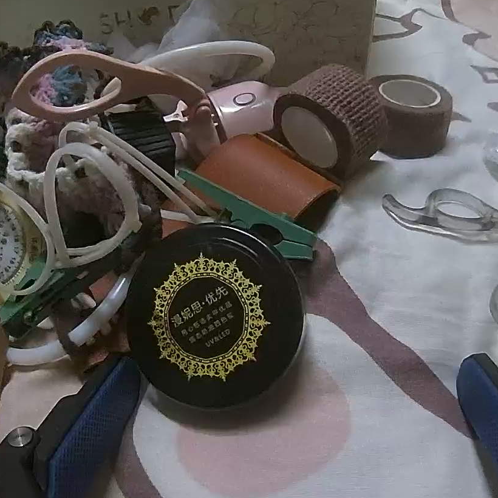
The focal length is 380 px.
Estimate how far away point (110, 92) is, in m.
0.113
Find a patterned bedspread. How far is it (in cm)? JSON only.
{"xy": [350, 495], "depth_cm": 7.6}
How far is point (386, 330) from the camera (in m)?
0.107
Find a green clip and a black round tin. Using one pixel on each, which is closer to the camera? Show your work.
Green clip: at (296, 243), depth ≈ 10.9 cm
Black round tin: at (214, 306), depth ≈ 8.5 cm
Depths: 8.5 < 10.9
Closer to the camera: black round tin
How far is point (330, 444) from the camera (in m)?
0.085
